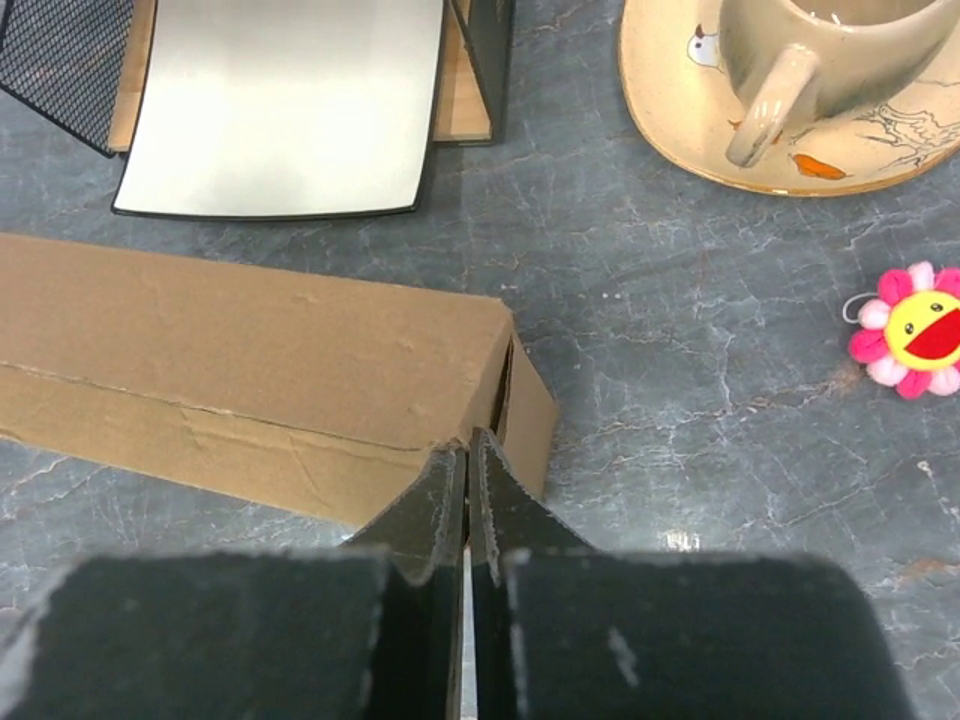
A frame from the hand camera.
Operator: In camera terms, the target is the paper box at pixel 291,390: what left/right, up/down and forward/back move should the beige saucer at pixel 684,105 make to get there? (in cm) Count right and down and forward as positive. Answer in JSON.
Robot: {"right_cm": -17.3, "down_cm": 15.7, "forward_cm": -17.4}
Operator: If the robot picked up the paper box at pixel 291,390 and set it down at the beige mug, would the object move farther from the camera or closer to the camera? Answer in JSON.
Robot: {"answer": "farther"}
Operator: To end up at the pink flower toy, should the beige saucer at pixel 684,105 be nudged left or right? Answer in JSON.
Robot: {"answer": "right"}
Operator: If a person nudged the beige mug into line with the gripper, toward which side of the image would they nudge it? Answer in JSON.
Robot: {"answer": "left"}
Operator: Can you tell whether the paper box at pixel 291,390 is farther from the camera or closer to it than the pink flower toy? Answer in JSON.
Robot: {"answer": "closer"}
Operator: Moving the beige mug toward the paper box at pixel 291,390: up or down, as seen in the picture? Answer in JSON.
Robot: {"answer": "down"}
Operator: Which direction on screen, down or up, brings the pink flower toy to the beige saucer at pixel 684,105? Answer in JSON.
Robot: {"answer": "up"}
